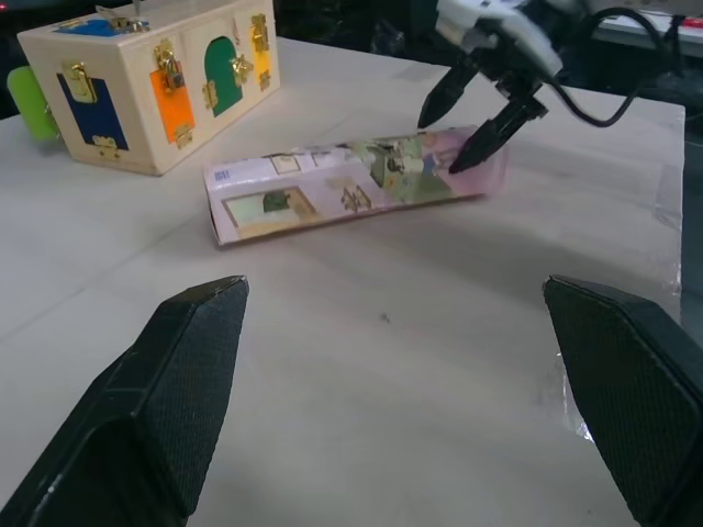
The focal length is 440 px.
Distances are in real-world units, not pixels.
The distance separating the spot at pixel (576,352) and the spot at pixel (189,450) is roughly 0.075 metres.
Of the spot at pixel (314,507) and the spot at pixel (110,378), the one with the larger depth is the spot at pixel (314,507).
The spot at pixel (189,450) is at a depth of 0.069 metres.
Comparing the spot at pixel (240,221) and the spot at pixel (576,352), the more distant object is the spot at pixel (240,221).
